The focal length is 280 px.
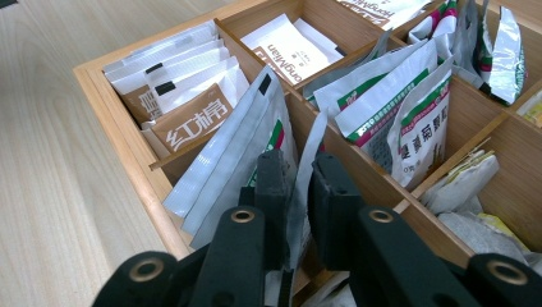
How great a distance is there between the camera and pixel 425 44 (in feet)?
0.423

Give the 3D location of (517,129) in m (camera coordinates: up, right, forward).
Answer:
(0.010, 0.110, 0.123)

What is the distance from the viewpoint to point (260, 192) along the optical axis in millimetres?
72

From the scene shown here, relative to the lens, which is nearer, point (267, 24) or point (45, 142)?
point (267, 24)

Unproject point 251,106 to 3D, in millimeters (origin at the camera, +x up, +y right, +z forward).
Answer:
(18, -7, 108)

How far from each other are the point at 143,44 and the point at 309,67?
0.097m

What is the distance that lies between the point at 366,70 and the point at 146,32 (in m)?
0.237

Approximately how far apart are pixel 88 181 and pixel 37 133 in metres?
0.067

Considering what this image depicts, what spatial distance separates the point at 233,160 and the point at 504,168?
5.24 inches

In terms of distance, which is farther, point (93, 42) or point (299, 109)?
point (93, 42)

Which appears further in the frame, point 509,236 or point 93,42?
point 93,42

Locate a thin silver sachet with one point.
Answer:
(313,147)

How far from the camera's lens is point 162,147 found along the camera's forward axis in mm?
149

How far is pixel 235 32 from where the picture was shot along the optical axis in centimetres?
17.3

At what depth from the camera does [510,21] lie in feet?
0.478

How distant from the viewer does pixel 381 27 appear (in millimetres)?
169

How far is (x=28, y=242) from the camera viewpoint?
16.7 cm

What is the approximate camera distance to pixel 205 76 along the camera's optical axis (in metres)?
0.157
